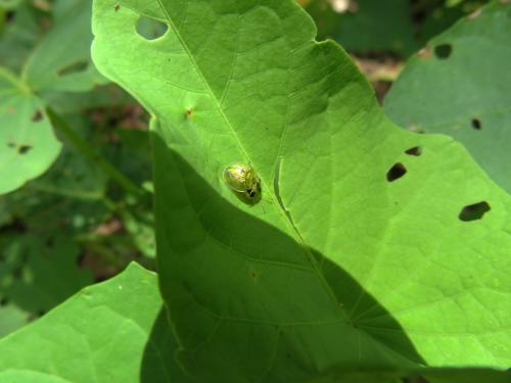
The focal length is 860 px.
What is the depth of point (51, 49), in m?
0.184
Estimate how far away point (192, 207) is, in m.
0.116
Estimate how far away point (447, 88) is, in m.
0.157
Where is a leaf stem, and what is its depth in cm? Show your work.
Location: (93, 154)
Opposite edges: (46, 111), (139, 195)
Apparent size = √((139 - 46)² + (195 - 111)²) = 125 px
Real size ≈ 2.6 cm
Depth = focal length · real size / apparent size = 860 · 2.6 / 125 = 17.9 cm
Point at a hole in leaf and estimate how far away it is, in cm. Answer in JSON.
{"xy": [74, 68], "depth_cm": 20.7}
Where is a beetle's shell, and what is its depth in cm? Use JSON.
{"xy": [243, 182], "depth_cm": 12.2}
